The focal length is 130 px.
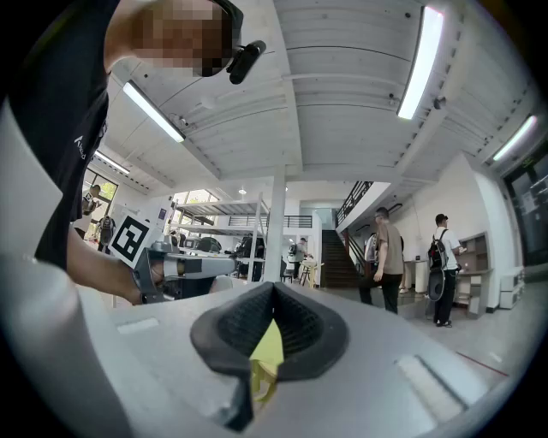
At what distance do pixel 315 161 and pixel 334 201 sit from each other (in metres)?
6.86

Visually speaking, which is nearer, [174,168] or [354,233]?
[174,168]

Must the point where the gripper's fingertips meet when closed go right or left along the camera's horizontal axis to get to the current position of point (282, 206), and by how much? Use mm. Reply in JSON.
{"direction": "right", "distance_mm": 162}

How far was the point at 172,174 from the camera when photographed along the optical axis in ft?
10.71

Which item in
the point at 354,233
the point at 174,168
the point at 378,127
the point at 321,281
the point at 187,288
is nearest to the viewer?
the point at 187,288

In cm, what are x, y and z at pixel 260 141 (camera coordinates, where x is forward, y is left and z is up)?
(217.2, 26.0, 140.2)

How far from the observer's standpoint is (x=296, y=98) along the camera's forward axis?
53.89 inches

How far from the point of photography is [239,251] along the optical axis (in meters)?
1.77

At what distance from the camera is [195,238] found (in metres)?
2.20

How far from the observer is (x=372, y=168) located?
2.30 meters

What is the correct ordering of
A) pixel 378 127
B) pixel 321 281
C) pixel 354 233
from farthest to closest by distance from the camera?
pixel 354 233 → pixel 321 281 → pixel 378 127

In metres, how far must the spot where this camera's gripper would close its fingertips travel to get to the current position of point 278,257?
2.18

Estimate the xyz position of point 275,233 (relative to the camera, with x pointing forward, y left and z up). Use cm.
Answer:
(229.7, -0.7, -27.8)

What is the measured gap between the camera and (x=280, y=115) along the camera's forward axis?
1640 mm

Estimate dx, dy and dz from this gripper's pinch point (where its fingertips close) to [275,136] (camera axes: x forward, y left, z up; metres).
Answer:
(1.932, -0.014, 1.471)

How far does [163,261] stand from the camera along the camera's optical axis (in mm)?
156

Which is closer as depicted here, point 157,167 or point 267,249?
point 267,249

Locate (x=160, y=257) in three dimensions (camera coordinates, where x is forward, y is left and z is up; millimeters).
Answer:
(156, 175, -62)

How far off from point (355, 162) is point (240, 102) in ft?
7.94

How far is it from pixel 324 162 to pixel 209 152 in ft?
8.19

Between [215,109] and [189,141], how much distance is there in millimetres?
967

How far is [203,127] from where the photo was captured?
184.0 cm

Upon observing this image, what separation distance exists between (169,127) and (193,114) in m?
0.49

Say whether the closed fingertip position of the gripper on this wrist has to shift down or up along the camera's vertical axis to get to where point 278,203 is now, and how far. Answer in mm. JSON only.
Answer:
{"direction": "up", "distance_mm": 331}

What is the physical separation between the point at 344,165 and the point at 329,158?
1.328ft

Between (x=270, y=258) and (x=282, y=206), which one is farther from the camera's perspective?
(x=282, y=206)

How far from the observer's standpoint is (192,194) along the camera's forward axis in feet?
22.13
